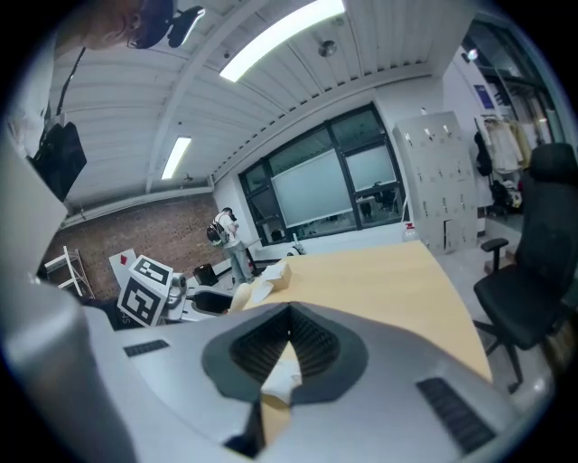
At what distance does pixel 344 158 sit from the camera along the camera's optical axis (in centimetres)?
225.8

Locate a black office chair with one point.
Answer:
(533, 271)

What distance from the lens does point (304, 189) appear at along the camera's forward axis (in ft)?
9.412

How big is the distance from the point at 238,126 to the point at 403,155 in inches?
106.19

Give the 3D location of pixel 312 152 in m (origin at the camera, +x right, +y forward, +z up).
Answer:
(0.449, 2.543, 1.714)

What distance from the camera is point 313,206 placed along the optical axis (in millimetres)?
2896

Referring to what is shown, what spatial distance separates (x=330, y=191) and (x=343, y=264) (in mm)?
2208

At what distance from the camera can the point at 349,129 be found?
2.062 m

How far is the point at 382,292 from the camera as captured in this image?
0.427 metres

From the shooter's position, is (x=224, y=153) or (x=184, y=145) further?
(x=224, y=153)

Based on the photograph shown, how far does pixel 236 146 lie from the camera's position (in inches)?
104.08

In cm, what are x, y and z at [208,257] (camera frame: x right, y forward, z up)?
(-236.8, 357.1, -62.9)

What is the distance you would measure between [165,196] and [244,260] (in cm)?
258.1

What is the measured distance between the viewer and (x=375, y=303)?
1.298ft

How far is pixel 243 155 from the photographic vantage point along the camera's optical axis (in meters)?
2.818

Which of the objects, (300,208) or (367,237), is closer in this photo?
(367,237)

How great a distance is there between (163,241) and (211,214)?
1.597 m

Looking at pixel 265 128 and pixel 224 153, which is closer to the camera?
pixel 265 128
